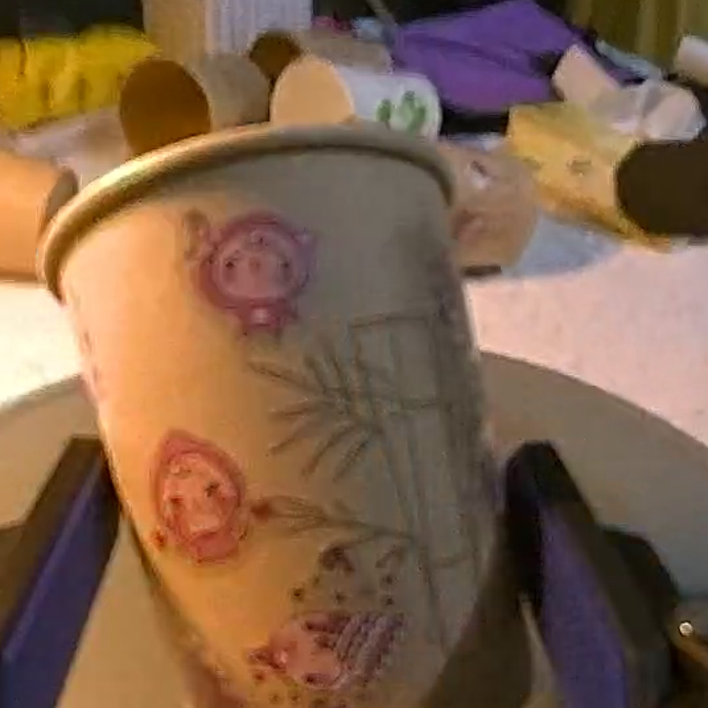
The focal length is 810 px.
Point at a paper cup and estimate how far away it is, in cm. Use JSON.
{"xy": [262, 293], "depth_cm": 9.8}
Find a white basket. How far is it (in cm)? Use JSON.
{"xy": [218, 1], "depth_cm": 50.4}
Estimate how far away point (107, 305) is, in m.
0.105
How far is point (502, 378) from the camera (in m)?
0.312
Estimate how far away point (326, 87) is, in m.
0.439
